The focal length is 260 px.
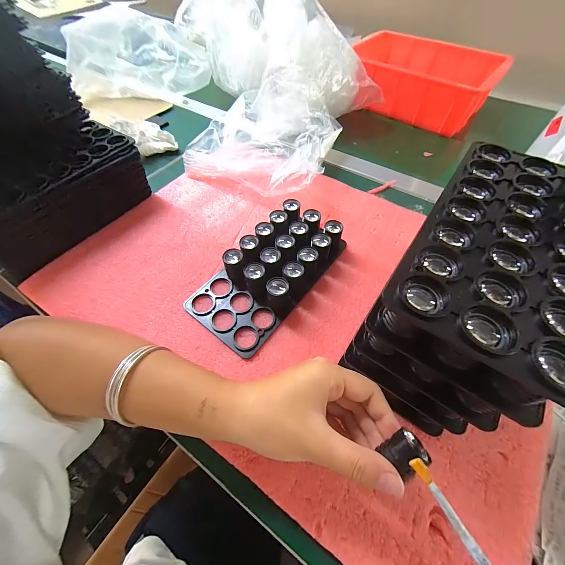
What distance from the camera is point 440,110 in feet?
1.588

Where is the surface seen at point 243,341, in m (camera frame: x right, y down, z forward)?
(-0.040, 0.061, 0.264)

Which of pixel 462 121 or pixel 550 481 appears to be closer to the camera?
pixel 550 481

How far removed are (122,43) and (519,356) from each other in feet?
3.115

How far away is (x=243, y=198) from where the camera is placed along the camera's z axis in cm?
38.8

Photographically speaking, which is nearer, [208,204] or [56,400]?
[56,400]

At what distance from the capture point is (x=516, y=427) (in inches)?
8.80

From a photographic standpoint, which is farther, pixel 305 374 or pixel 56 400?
pixel 56 400

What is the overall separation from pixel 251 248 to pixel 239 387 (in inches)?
6.10

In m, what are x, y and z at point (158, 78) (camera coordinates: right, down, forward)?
(-0.299, -0.492, 0.617)

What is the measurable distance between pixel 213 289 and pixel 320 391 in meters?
0.174

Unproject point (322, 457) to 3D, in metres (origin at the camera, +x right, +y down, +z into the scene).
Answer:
(0.025, 0.109, 0.159)

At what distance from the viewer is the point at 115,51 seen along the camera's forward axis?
2.071 feet

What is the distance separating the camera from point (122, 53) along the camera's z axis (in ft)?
2.128

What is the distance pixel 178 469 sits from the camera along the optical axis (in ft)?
1.887

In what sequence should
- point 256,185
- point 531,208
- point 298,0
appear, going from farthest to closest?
point 298,0
point 256,185
point 531,208

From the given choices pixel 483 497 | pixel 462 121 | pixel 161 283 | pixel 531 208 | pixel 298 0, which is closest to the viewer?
pixel 531 208

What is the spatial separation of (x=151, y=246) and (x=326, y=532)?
0.339m

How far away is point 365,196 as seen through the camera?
0.388 m

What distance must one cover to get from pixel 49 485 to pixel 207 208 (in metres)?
0.328

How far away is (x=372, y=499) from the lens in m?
0.197

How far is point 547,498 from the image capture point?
20.5 centimetres

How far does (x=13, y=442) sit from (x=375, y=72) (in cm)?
71.5
